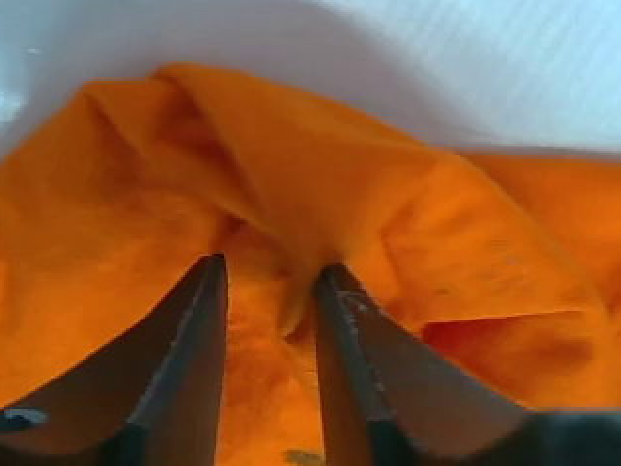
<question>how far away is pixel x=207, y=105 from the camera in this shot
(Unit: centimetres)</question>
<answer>Around 14.4cm.</answer>
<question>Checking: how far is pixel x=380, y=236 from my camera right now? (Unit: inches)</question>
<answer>Around 6.3in.</answer>
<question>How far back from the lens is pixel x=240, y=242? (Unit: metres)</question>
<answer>Around 0.172m.</answer>
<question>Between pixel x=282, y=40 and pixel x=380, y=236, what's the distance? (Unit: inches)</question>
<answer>Around 1.8in.</answer>
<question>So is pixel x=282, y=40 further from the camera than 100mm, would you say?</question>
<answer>Yes.</answer>
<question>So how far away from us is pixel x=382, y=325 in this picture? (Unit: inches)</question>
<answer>Around 4.2in.</answer>
